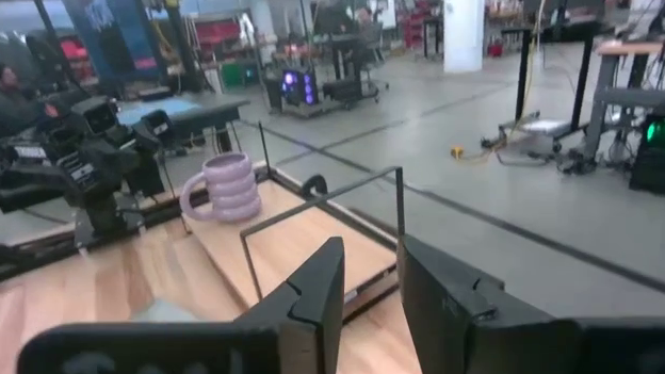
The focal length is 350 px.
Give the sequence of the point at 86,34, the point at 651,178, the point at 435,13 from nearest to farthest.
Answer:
1. the point at 86,34
2. the point at 651,178
3. the point at 435,13

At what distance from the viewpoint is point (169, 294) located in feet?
1.744

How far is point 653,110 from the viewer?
209.7cm

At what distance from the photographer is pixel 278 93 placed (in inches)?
200.97

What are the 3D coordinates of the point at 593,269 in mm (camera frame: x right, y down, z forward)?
(1281, 403, 1661)

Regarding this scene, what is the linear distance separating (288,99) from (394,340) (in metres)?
4.917

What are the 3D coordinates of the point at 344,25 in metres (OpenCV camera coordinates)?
(0.174, -2.277, 4.861)

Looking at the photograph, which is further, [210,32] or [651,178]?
[210,32]

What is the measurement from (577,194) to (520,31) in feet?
4.491

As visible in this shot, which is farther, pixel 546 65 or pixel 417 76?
pixel 417 76

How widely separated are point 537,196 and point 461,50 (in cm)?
360.4

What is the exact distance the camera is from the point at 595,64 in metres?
3.280

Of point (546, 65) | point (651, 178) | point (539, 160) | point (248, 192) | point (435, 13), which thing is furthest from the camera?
point (435, 13)

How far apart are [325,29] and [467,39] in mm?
2132

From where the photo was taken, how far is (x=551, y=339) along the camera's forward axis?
39 mm

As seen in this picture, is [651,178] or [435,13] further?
[435,13]

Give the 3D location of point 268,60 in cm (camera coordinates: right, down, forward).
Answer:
(-93.8, -185.0, 506.4)

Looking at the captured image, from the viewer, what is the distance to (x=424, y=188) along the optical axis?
2682 mm

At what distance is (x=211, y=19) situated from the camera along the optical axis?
4.838m

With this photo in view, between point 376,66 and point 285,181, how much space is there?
5.490m

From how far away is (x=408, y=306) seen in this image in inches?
3.61

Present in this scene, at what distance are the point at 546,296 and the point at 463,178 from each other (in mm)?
1340

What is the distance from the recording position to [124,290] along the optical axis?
55.7 cm
